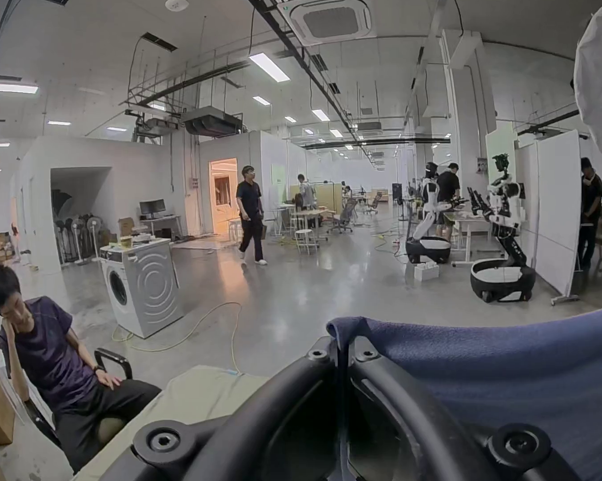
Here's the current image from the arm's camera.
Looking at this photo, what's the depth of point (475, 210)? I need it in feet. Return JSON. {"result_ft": 7.3}
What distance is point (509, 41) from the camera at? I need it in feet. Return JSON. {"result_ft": 11.0}
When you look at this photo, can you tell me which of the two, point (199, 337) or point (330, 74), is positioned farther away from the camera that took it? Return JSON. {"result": "point (330, 74)"}
